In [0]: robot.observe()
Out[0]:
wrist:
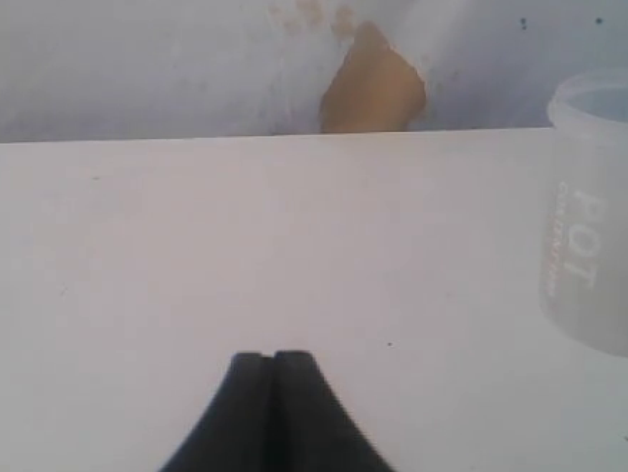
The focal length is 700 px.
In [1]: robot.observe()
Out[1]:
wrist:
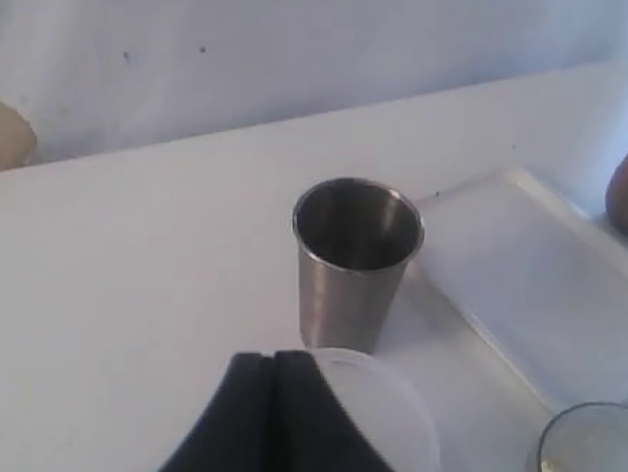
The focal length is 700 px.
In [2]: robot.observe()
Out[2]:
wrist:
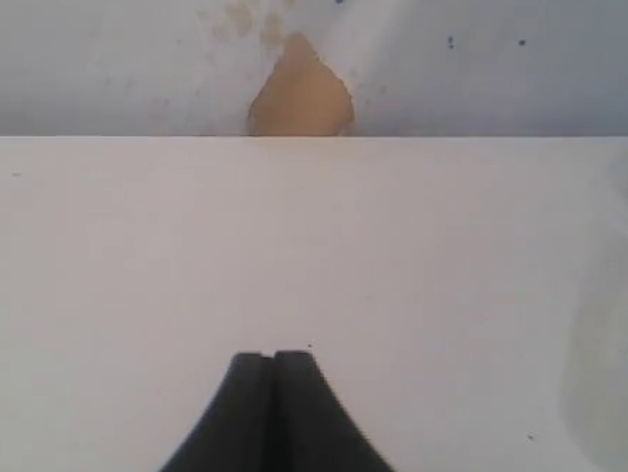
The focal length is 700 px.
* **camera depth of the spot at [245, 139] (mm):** 690
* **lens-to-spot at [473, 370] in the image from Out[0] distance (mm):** 411
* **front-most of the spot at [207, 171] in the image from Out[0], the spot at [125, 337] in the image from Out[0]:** spot at [125, 337] in the image from Out[0]
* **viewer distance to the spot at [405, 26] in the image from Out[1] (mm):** 776
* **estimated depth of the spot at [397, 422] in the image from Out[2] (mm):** 377
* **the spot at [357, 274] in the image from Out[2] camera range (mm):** 487
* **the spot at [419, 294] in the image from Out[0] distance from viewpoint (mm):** 475
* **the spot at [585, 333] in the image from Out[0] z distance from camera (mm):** 433
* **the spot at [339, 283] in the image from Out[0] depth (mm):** 486
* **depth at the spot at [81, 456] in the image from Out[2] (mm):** 348
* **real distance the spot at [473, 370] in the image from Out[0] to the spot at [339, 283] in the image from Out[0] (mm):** 113
